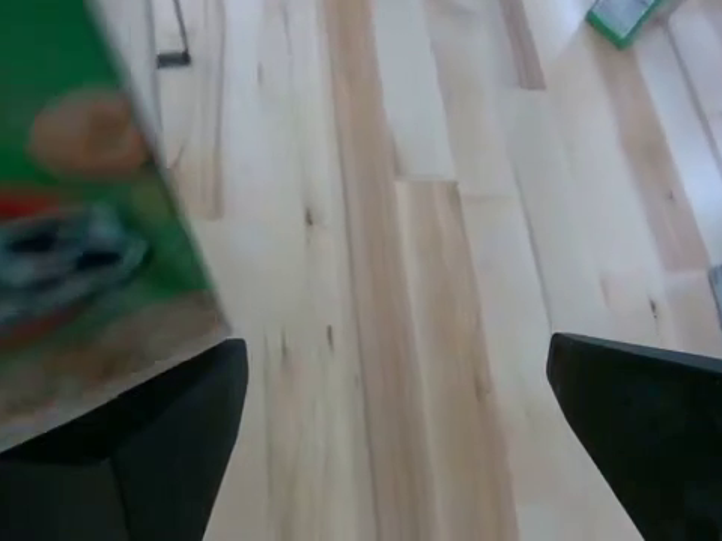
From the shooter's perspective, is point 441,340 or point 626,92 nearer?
point 441,340

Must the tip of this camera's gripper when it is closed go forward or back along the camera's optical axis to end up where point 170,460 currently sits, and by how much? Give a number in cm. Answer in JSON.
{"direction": "back", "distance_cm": 3.8}

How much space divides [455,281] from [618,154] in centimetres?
17.9

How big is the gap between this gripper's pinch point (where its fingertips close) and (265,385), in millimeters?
175

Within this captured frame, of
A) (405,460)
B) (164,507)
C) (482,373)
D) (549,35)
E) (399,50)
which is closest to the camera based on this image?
(164,507)

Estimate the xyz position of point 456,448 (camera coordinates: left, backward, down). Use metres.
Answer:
(-0.053, -0.272, 0.100)

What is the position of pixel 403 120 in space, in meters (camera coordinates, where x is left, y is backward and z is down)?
(-0.030, -0.351, -0.107)

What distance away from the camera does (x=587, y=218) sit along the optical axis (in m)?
0.346

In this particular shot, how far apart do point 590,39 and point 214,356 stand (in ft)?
1.465

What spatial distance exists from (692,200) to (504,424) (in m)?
0.235

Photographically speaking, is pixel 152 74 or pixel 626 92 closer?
pixel 152 74

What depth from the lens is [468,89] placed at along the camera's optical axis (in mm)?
372

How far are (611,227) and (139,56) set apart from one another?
352 millimetres

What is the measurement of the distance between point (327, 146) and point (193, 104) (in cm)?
9.5

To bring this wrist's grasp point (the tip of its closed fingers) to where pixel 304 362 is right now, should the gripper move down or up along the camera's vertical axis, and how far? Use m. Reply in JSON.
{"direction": "down", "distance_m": 0.032}

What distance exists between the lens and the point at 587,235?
0.340m

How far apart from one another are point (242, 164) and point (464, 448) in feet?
0.724

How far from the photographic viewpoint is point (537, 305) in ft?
1.029

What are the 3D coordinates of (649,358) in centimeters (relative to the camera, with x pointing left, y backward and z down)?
(-4.8, -8.1, 1.5)

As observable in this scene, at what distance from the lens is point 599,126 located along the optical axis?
1.248ft

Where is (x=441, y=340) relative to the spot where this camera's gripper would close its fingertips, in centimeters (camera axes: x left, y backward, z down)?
(-4.0, -18.5, 2.2)

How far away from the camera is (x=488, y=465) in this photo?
271 mm

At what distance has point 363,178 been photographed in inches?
12.90

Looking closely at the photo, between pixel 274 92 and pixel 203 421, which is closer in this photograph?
pixel 203 421

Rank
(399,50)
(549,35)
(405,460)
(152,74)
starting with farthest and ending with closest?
1. (549,35)
2. (399,50)
3. (152,74)
4. (405,460)

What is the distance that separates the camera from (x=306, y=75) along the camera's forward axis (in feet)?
1.155

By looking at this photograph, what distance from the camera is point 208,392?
8.5cm
